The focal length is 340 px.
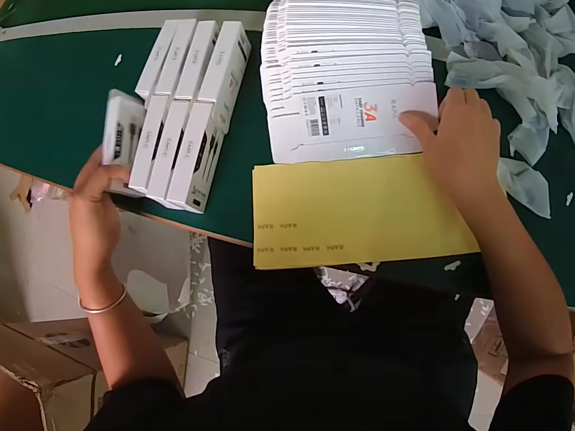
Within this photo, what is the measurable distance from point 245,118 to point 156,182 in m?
0.143

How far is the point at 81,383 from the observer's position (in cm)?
52.7

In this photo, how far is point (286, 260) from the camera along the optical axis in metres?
0.390

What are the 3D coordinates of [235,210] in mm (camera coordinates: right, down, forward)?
(-62, -6, 410)

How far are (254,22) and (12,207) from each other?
1.616 m

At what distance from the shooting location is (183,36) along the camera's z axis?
1.283 ft

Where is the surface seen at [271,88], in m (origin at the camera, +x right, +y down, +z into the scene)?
(-0.017, -0.155, 0.400)

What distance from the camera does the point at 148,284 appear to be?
955 mm

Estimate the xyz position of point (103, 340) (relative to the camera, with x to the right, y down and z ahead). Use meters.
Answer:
(-0.229, 0.168, 0.374)

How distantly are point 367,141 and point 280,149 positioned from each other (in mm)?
106

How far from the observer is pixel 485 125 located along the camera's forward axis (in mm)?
309

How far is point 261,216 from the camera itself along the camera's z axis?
0.404 m

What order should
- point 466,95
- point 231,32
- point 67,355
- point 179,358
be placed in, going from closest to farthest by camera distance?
1. point 466,95
2. point 231,32
3. point 67,355
4. point 179,358

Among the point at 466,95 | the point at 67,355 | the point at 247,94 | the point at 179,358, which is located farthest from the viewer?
the point at 179,358

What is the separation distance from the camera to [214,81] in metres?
0.377

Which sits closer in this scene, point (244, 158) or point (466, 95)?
point (466, 95)

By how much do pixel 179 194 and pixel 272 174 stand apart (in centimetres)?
11.3

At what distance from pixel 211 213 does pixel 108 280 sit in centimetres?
15.4

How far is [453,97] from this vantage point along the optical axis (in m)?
0.329

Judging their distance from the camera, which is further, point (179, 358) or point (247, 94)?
point (179, 358)

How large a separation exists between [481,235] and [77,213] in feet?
1.442

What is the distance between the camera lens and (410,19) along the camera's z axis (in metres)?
0.358

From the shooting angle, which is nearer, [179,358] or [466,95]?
[466,95]
